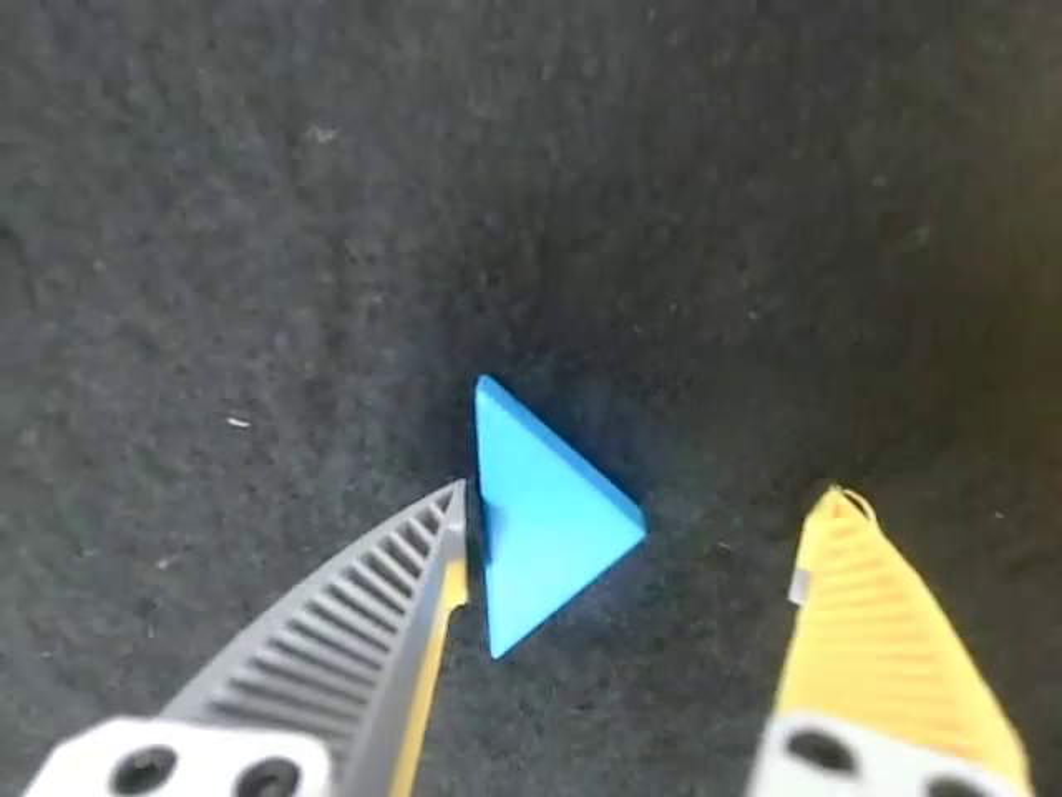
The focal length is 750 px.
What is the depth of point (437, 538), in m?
0.108
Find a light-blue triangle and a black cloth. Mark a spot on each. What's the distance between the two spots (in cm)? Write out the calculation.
Light-blue triangle: at (541, 523), depth ≈ 11.4 cm
Black cloth: at (249, 200), depth ≈ 10.0 cm
Offset across the image ≈ 6.0 cm
Depth offset = 11.4 − 10.0 = 1.4 cm
Distance = √(offset across the image² + depth offset²) = √(6.0² + 1.4²) = 6.2 cm
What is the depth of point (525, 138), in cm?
9.7
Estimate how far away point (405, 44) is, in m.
0.095
